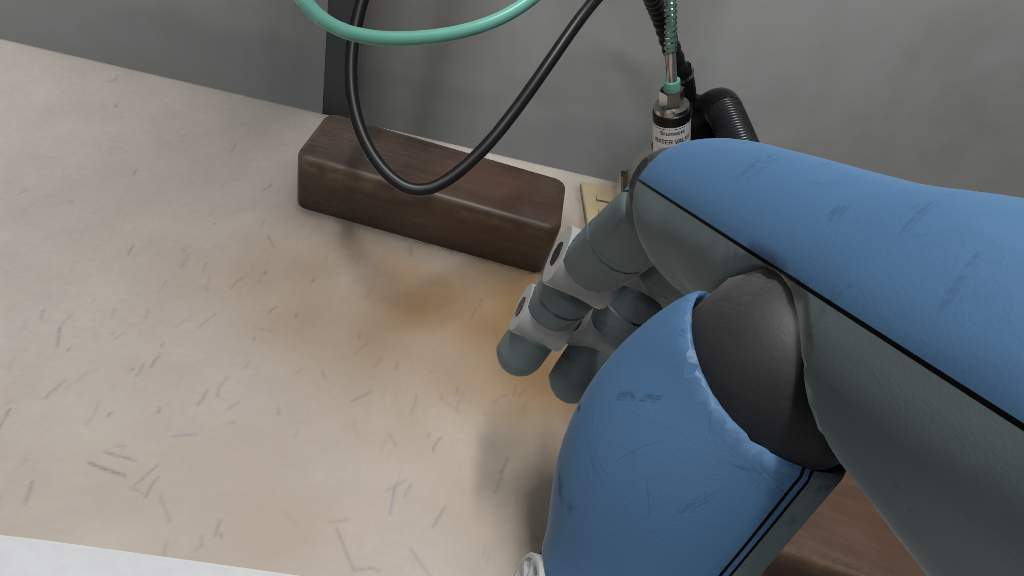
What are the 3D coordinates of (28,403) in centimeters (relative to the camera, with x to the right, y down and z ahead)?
(-26.0, 6.2, 34.1)

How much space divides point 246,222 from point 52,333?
149mm

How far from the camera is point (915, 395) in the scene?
8.0 cm

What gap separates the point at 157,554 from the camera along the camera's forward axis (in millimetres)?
304

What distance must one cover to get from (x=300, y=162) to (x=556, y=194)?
0.203 metres

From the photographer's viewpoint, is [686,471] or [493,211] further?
[493,211]

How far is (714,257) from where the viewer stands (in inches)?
5.30

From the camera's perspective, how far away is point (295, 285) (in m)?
0.449

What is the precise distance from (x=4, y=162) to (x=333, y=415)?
32.5 centimetres

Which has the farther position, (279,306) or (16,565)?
(279,306)

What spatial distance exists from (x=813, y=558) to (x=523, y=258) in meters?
0.284

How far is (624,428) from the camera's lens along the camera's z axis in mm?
120

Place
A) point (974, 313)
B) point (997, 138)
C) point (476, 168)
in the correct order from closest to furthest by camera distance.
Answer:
1. point (974, 313)
2. point (476, 168)
3. point (997, 138)

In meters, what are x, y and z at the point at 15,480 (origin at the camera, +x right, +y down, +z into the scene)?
(-0.244, 0.095, 0.312)

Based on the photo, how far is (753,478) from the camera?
10.9 centimetres

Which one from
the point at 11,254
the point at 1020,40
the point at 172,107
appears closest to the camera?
the point at 11,254

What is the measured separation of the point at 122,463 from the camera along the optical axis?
13.01 inches

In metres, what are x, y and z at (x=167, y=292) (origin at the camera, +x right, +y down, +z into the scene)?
(-0.227, 0.003, 0.417)

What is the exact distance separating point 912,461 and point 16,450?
392 mm

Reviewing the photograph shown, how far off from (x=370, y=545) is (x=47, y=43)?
0.670m

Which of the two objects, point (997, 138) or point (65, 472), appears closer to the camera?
point (65, 472)

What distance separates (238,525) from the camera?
0.323 metres

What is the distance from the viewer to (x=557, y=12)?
0.639 metres
